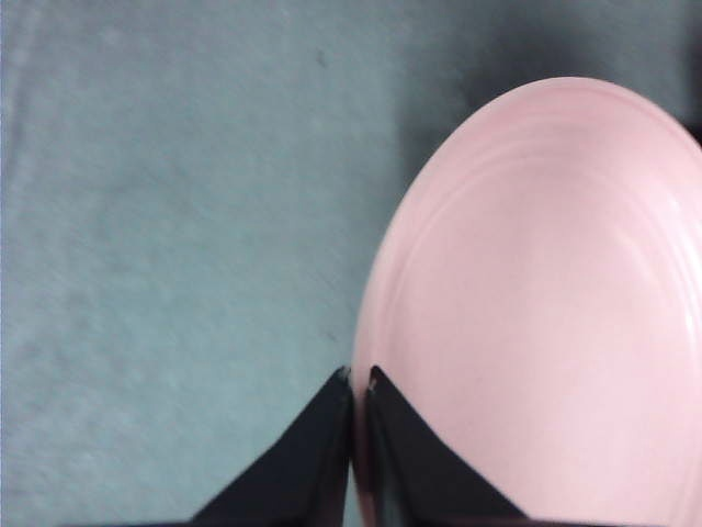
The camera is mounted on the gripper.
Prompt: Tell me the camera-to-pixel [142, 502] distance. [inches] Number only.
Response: 16.7

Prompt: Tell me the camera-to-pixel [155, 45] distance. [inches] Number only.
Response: 18.8

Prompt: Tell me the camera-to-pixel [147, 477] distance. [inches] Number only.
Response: 16.8

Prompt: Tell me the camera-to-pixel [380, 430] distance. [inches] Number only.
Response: 3.6

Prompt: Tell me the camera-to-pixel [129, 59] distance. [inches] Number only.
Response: 19.0

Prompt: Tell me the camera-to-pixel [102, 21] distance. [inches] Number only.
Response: 19.5

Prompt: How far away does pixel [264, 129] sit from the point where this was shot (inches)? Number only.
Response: 17.6

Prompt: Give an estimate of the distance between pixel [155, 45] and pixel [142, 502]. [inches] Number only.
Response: 16.3

